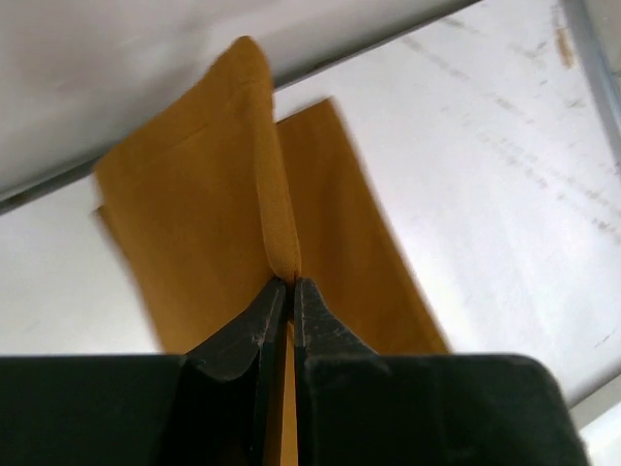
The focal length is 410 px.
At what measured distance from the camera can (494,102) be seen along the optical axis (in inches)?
12.17

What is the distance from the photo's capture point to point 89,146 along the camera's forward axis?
10.74 inches

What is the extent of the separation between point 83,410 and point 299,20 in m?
0.294

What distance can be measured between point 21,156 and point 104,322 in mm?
121

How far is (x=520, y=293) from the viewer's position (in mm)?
321

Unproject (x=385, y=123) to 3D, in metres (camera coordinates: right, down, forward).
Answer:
(0.055, -0.080, 0.297)

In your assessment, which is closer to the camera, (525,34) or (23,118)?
(23,118)

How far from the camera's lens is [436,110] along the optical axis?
302mm

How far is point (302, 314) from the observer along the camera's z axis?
104mm

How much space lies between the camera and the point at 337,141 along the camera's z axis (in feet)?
0.952

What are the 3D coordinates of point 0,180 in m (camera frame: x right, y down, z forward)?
(-0.205, -0.035, 0.264)

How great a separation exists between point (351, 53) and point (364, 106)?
4.3 cm

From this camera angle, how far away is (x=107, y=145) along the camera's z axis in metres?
0.277

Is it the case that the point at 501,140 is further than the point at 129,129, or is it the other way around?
the point at 501,140

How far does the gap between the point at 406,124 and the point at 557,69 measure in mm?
132

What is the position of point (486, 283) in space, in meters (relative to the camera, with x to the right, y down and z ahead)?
(0.138, 0.039, 0.316)

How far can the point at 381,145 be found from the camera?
0.975 ft

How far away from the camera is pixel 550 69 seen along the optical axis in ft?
1.032

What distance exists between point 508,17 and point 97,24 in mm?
291

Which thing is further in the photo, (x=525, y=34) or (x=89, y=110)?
(x=525, y=34)

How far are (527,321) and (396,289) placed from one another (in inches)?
4.56
